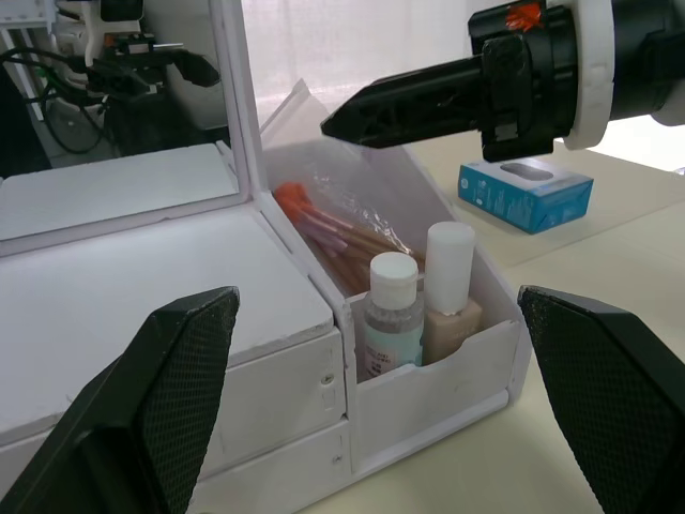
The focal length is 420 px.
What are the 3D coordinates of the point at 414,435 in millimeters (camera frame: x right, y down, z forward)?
(41, 99, 229)

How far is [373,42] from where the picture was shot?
74.1cm

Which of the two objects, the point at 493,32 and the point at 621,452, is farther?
the point at 493,32

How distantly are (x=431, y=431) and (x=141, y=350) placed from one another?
0.665 feet

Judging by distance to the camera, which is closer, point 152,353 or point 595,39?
point 152,353

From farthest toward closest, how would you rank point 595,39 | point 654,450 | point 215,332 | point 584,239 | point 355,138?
point 584,239
point 355,138
point 595,39
point 215,332
point 654,450

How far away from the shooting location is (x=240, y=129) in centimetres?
23.3

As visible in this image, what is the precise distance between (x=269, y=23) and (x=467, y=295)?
0.606 meters

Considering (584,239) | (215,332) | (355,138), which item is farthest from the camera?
(584,239)

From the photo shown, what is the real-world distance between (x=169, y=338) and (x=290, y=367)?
10.4 centimetres

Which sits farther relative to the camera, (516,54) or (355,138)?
(355,138)

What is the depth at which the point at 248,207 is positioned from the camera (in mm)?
256

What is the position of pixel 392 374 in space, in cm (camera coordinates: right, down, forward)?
(2.6, 5.9, 20.9)

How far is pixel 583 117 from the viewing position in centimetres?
16.6

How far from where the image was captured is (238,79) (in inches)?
8.57

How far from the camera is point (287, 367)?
0.168 m

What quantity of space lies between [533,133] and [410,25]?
68.6 cm

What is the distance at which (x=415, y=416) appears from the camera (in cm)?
22.2

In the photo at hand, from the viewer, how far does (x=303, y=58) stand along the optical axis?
2.307ft

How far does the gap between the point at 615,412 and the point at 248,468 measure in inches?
6.03

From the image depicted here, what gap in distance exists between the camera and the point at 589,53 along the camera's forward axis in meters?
0.155

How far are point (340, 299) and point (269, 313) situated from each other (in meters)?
0.031

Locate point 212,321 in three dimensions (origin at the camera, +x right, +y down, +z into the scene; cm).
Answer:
(-2.6, 1.3, 8.4)
